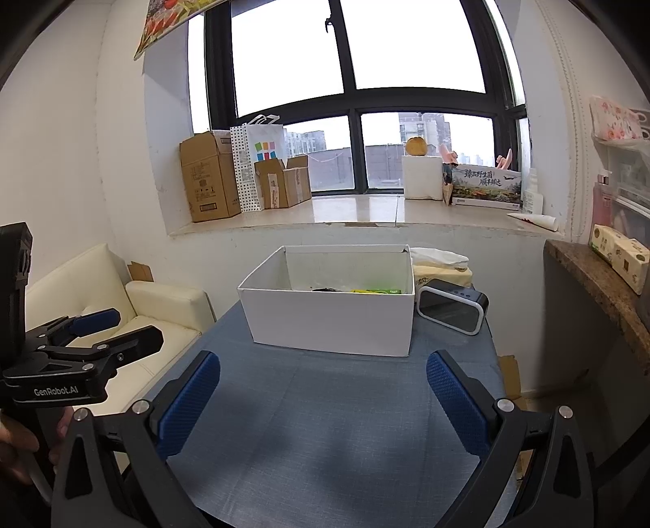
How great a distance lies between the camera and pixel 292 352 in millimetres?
428

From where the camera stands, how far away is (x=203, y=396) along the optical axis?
0.083 meters

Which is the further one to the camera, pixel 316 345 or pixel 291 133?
pixel 291 133

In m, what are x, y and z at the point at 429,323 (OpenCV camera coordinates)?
(0.210, 0.084, 0.447)

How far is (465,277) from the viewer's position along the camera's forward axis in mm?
454

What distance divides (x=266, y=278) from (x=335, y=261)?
0.519 ft

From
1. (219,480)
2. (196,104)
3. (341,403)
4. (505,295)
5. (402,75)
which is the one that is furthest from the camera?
(196,104)

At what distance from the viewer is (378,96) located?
2.944 ft

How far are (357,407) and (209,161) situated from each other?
1019mm

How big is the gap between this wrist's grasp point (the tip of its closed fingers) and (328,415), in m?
0.228

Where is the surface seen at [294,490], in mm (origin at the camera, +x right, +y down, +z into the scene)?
(-30, 237, 207)

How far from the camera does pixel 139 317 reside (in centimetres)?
109.3

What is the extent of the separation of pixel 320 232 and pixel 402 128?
73.9 cm

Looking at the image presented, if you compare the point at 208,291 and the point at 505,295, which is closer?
the point at 505,295

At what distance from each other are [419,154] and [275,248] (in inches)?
27.20

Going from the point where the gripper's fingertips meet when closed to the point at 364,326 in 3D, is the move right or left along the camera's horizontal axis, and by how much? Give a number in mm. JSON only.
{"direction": "right", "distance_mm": 66}

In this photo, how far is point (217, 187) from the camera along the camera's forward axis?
3.076 feet

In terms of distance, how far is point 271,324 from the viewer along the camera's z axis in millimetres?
422

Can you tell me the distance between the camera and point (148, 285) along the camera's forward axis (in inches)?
42.09

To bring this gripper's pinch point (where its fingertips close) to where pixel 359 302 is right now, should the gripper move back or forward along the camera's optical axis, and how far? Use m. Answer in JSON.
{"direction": "forward", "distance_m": 0.224}

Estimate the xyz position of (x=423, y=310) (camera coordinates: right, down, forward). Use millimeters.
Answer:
(204, 60, 464)

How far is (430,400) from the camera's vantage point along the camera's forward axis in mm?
297

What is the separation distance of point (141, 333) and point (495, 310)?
833 millimetres

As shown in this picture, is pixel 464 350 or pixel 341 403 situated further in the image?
pixel 464 350

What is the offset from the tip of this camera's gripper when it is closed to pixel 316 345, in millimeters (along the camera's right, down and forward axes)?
(-9, 75, 289)

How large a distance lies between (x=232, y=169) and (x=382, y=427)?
1.054 m

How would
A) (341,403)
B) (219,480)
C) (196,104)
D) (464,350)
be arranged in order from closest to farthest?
(219,480) → (341,403) → (464,350) → (196,104)
